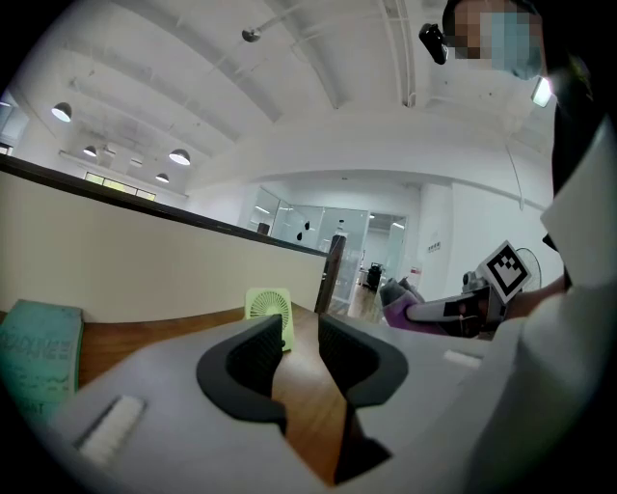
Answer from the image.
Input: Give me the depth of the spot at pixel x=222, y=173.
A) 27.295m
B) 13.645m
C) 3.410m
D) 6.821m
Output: C
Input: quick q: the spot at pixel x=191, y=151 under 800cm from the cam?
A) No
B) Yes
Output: B
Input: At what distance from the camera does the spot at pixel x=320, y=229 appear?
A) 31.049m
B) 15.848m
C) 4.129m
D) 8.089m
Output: C
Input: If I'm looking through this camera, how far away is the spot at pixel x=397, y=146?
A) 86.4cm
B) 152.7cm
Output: B
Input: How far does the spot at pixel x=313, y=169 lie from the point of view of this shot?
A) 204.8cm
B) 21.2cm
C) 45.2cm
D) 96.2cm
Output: A
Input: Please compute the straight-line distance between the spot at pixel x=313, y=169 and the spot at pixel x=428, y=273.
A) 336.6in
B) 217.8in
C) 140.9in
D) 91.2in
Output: D
